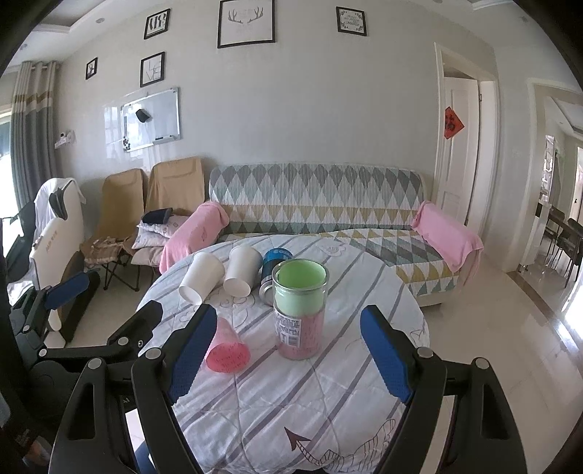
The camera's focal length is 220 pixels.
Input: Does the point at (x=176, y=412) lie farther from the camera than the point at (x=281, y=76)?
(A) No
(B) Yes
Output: A
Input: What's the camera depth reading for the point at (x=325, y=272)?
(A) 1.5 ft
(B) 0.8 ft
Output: B
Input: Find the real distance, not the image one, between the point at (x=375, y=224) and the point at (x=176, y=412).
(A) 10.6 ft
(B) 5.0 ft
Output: B
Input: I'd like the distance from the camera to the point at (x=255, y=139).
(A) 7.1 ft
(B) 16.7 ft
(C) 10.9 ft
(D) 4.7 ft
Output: D
